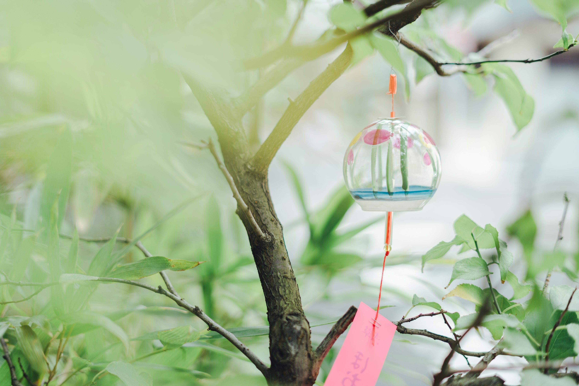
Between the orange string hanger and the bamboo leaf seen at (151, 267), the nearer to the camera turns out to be the bamboo leaf.
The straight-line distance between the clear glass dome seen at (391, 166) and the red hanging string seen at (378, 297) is 0.114 m.
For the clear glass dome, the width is 0.081 m.
